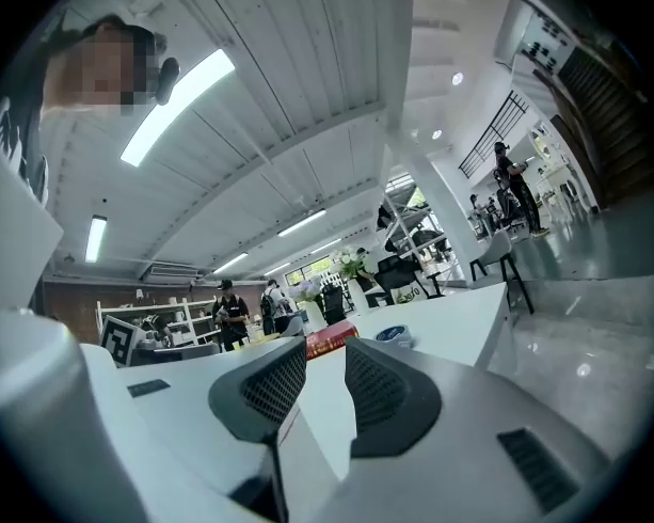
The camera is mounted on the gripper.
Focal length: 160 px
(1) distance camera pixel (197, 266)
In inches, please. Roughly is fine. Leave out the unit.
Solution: 147
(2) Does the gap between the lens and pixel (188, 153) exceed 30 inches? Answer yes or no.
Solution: Yes
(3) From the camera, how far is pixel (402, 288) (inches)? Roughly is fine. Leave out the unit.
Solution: 70
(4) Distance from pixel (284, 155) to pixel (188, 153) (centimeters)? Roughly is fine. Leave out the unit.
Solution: 118
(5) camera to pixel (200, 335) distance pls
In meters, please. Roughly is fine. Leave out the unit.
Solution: 3.13
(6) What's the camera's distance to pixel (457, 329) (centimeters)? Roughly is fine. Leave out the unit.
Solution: 30
